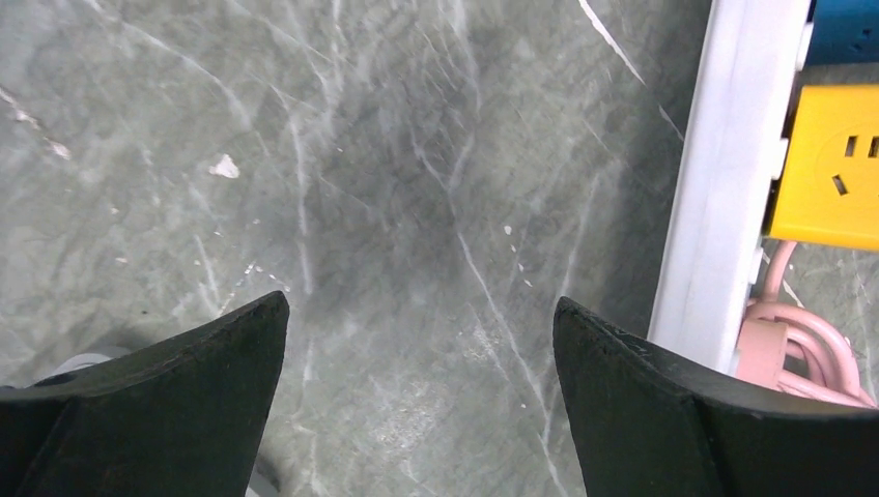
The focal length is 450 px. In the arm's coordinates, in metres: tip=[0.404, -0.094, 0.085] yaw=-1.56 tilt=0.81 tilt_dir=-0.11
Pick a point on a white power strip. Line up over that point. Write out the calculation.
White power strip: pixel (758, 33)
Going straight down, the gripper lands at: (408, 273)
Offset right in the picture ≈ 0.125 m
Offset up in the picture ≈ 0.098 m
Picture right, in the arm's axes = (cos(yaw), sin(yaw)) = (cos(-1.56), sin(-1.56)) = (0.011, -1.000)
Picture up, in the arm's axes = (-sin(yaw), cos(yaw)) = (1.000, 0.011)
Move = offset right * picture right + offset up * picture up = 0.125 * (0.011, -1.000) + 0.098 * (1.000, 0.011) = (0.099, -0.124) m
Goal = tip + move = (0.404, -0.094) + (0.099, -0.124) = (0.503, -0.218) m
Distance to move = sqrt(0.099^2 + (-0.124)^2) = 0.159 m
Already lined up (within 0.02 m)? 0.159 >= 0.02, so no
